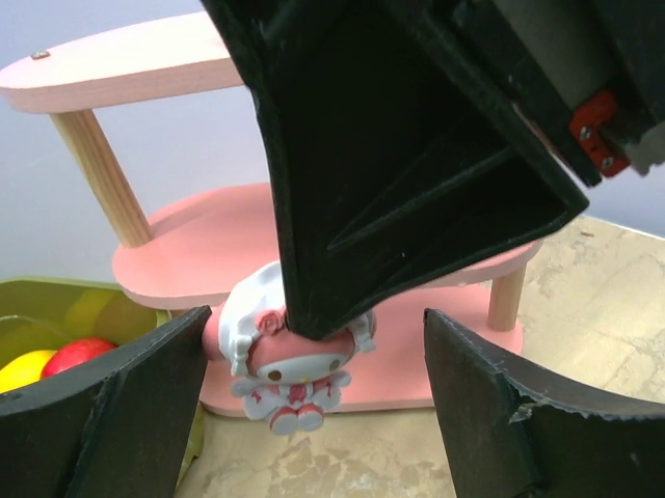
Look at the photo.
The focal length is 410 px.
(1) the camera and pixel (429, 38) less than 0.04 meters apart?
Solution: no
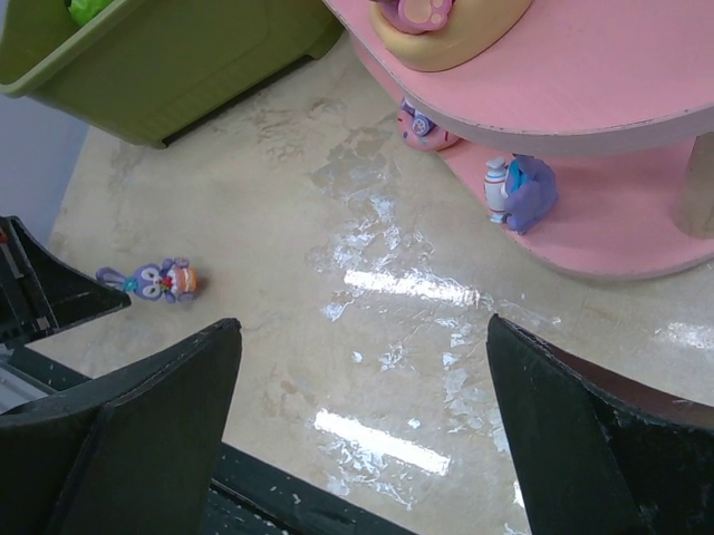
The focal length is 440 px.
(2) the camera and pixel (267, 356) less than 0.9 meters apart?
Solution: yes
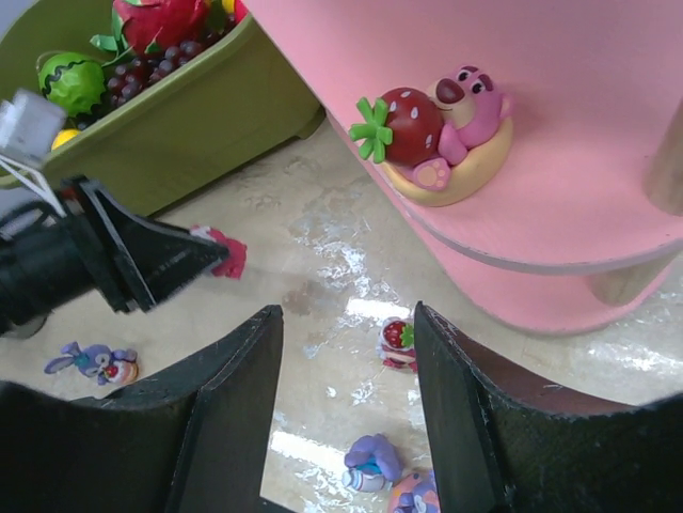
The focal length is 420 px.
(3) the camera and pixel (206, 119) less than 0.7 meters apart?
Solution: yes
